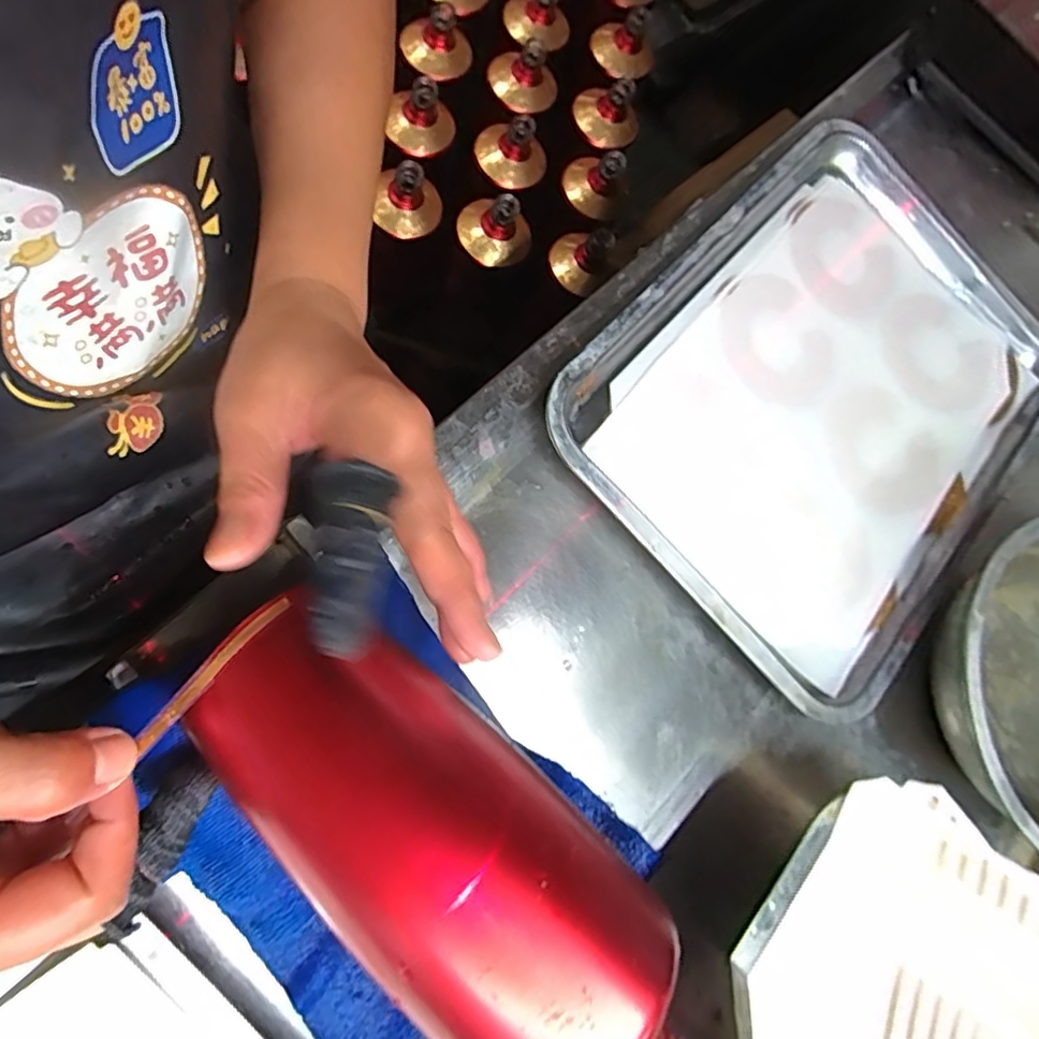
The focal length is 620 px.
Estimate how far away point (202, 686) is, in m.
0.204
